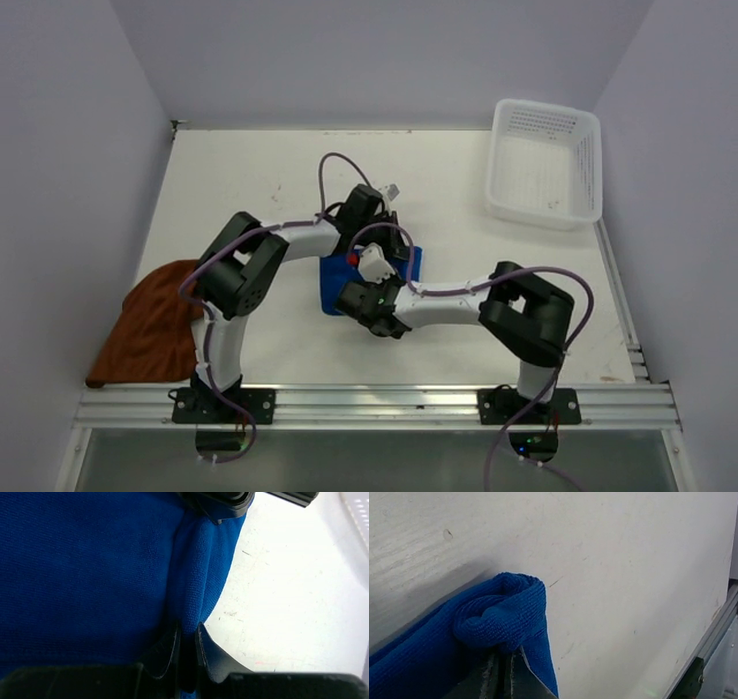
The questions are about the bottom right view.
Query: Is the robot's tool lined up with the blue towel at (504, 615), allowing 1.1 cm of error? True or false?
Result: False
